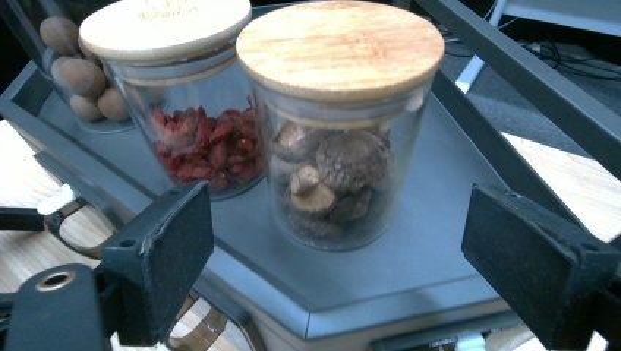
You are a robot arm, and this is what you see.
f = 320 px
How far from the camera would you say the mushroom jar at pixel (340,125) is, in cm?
It's 9.3 centimetres away.
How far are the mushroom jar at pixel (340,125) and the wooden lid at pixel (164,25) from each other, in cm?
Straight line: 8.1 centimetres.
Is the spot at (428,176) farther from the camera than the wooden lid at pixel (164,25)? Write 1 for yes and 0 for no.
1
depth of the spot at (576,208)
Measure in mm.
Depth: 308 millimetres.
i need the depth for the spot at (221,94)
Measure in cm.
It's roughly 13.2 centimetres from the lens.
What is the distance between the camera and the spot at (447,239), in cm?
Around 15.2 centimetres.
